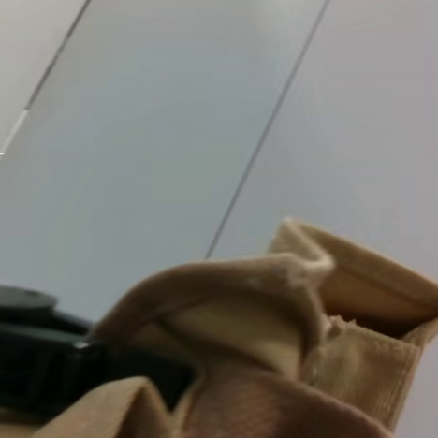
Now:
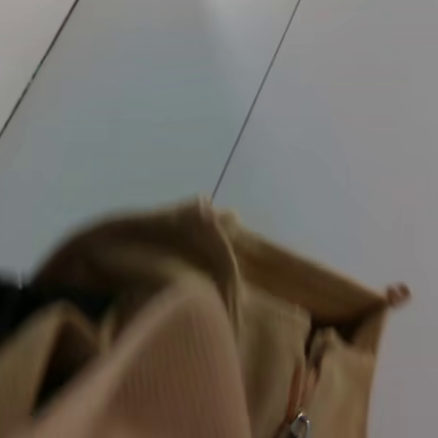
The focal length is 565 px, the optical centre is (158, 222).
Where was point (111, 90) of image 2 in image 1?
[140, 62]
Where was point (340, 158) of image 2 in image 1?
[385, 131]
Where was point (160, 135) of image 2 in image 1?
[191, 108]
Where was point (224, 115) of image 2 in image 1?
[259, 87]
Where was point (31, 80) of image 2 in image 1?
[57, 52]
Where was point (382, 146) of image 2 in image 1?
[431, 118]
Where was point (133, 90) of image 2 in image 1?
[162, 61]
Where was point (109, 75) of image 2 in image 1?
[137, 46]
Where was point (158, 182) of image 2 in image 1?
[188, 157]
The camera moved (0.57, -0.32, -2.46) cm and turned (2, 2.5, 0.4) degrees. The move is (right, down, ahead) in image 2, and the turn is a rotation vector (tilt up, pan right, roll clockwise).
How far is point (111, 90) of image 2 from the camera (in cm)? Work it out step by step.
In image 1: (140, 62)
Lens distortion: small
Without the rotation = (140, 62) rotated by (-2, -2.5, -0.4) degrees = (115, 83)
Parallax in y = 83 − 90 = -7 px, too small to triangulate
Depth by eye ≈ 73.6 cm
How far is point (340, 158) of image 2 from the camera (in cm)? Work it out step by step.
In image 1: (385, 131)
Lens distortion: small
Without the rotation = (385, 131) rotated by (-2, -2.5, -0.4) degrees = (355, 151)
Parallax in x = 355 − 340 = 15 px
Pixels from centre = 355 − 158 = 197 px
Depth = (focal length × move right − pixels from centre × move ahead) / parallax = (565 × 0.57 − 197 × (-2.46)) / 15 = (322.05 − (-484.62)) / 15 = 806.67 / 15 = 53.8 cm
